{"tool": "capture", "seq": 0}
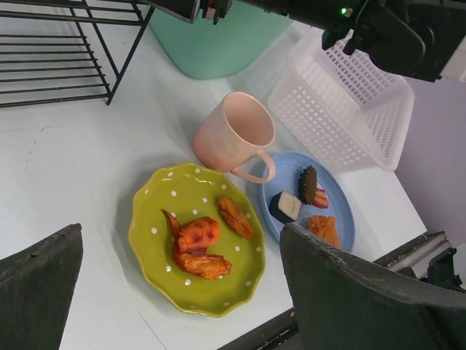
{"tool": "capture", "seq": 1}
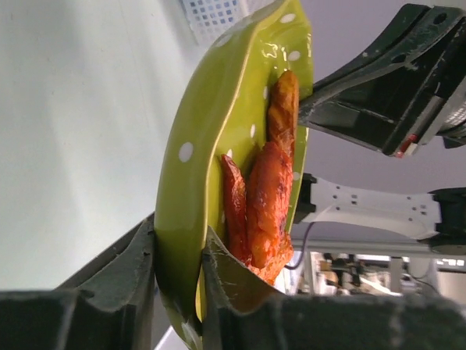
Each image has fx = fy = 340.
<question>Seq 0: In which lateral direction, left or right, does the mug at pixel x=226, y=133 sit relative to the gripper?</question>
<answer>right</answer>
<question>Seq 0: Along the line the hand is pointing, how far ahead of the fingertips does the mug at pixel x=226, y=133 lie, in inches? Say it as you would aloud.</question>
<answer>ten inches</answer>
